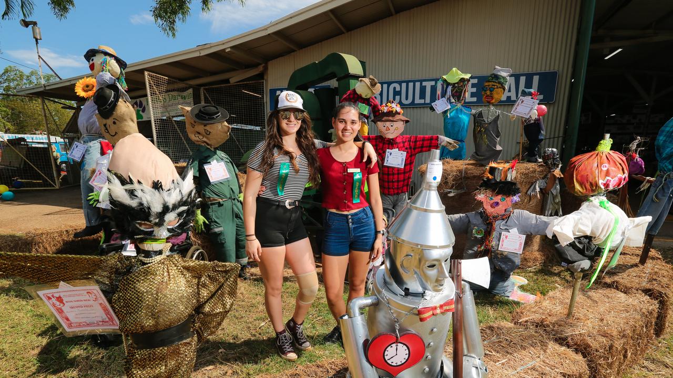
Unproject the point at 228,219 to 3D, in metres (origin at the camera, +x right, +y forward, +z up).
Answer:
(-1.23, 3.41, -0.35)

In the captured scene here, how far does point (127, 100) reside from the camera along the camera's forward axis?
2459 mm

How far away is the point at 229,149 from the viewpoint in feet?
28.6

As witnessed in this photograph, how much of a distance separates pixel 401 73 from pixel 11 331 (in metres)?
6.82

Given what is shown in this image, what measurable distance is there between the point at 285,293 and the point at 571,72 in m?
5.98

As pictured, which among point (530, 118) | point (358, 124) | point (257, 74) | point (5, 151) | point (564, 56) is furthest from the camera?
point (5, 151)

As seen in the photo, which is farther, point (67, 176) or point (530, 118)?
point (67, 176)

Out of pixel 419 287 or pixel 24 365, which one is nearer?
pixel 419 287

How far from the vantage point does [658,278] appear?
8.57 feet

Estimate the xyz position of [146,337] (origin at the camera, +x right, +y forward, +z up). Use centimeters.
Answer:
(-85, 134, -67)

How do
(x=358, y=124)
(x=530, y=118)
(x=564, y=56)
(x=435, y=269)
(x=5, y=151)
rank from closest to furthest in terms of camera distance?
(x=435, y=269)
(x=358, y=124)
(x=530, y=118)
(x=564, y=56)
(x=5, y=151)

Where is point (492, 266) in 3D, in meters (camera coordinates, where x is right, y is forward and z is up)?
(1.60, 3.07, -0.80)

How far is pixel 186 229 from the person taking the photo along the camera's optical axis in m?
1.52

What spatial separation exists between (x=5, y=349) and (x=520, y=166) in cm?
545

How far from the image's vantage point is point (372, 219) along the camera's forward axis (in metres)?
2.18

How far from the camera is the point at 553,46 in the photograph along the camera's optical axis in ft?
17.4

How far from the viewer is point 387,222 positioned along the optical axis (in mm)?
3086

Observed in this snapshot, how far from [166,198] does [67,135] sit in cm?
1181

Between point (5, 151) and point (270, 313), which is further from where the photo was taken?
point (5, 151)

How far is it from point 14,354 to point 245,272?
204cm

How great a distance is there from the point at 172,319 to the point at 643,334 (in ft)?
9.98

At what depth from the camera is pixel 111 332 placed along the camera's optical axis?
1485 millimetres

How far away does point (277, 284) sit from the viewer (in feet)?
6.98
